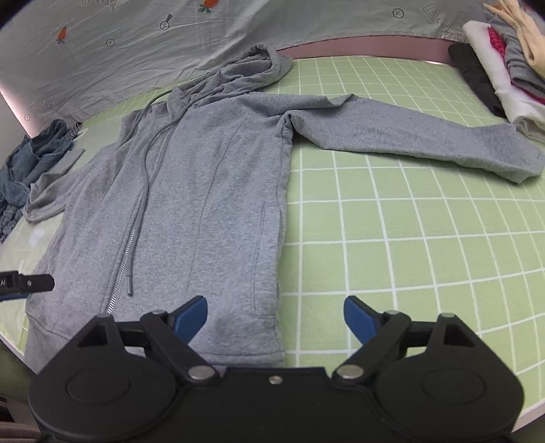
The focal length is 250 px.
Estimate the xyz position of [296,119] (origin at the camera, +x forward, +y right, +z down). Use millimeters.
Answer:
(289, 23, -144)

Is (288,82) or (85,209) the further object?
(288,82)

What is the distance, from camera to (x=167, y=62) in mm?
512

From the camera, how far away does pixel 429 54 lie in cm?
42.2

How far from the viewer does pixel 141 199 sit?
0.928ft

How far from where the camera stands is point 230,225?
23.5 cm

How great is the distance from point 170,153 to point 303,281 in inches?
10.32

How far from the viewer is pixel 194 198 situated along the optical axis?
0.263 metres

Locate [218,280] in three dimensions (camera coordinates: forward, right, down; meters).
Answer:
(0.204, -0.049, 0.037)

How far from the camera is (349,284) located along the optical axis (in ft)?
0.629

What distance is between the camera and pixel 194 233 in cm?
23.8

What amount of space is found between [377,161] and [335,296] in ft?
0.539

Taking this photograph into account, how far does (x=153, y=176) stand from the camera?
0.306 m

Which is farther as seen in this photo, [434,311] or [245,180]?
[245,180]

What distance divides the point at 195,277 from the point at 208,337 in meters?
0.061

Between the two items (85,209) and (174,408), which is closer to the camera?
(174,408)

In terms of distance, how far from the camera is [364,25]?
0.415 m

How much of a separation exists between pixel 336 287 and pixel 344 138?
189mm

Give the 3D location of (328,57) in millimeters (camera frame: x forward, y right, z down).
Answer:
(475, 117, -414)

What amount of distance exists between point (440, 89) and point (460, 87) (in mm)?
72

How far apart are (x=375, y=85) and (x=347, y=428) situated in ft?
1.562

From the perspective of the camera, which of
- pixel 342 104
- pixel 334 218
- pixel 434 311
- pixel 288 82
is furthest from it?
pixel 288 82

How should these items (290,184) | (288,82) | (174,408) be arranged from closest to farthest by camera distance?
(174,408), (290,184), (288,82)
